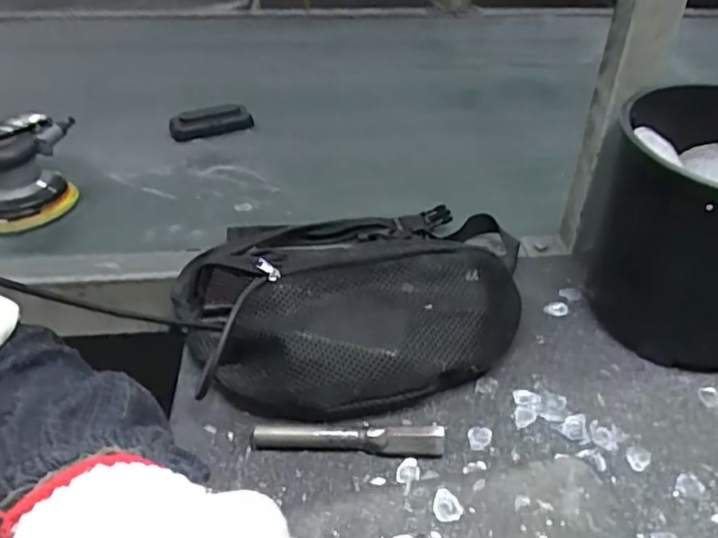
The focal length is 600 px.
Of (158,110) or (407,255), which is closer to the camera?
(407,255)

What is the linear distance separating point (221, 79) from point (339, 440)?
3.347 feet

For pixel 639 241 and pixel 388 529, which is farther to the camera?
pixel 639 241

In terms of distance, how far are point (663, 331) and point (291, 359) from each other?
12.16 inches

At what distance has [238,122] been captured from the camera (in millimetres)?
917

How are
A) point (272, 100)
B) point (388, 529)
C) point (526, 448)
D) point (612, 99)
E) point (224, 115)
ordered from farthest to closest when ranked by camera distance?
point (272, 100) → point (224, 115) → point (612, 99) → point (526, 448) → point (388, 529)

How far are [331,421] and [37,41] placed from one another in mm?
1530

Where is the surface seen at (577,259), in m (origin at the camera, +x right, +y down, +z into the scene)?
(0.226, -0.010, 0.613)

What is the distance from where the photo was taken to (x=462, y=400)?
476 mm

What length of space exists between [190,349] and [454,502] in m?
0.251

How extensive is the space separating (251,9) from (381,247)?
4.057 ft

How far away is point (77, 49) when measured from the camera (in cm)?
151.7

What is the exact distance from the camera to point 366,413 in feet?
1.491

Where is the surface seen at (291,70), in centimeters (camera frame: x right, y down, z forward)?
(-13.7, -41.0, 126.1)

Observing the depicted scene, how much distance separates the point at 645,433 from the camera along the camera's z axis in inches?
17.47

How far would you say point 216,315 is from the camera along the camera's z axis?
20.71 inches

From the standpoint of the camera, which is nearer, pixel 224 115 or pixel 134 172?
pixel 134 172

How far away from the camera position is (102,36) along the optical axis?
1526mm

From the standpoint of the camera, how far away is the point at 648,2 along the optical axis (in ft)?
1.447

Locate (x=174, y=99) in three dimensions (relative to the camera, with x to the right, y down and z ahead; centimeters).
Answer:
(-39.6, -36.6, 133.2)

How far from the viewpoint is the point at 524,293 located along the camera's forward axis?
58.0 cm

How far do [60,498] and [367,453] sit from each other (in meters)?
0.258

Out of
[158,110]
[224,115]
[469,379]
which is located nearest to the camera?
[469,379]
